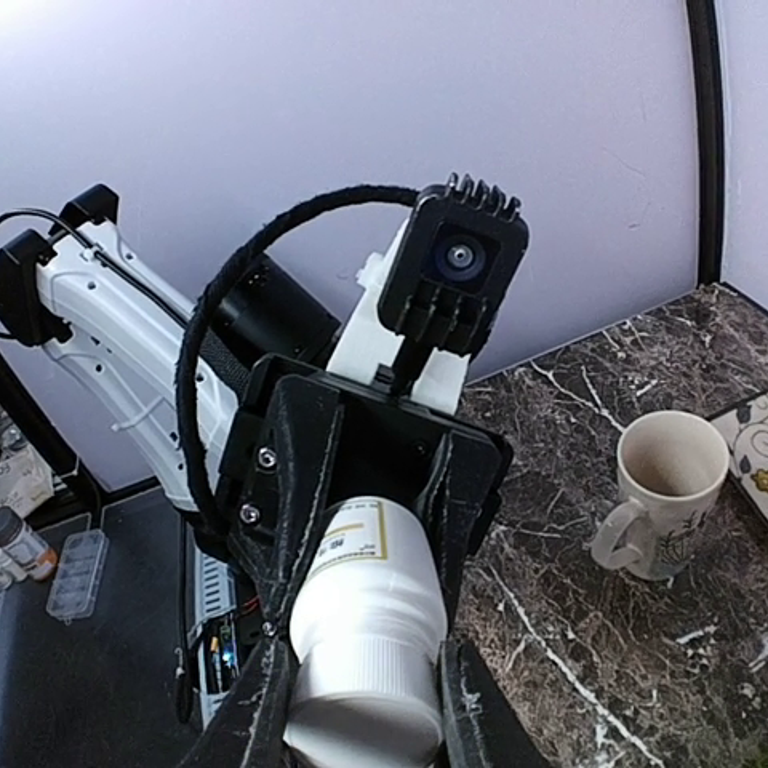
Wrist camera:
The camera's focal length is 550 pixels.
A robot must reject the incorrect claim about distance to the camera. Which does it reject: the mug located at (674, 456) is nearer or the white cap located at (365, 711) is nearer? the mug is nearer
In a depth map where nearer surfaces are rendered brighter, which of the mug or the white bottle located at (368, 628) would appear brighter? the white bottle
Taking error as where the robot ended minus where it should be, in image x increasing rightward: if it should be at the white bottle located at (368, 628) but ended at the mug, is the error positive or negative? positive
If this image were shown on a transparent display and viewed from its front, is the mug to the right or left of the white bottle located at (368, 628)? right
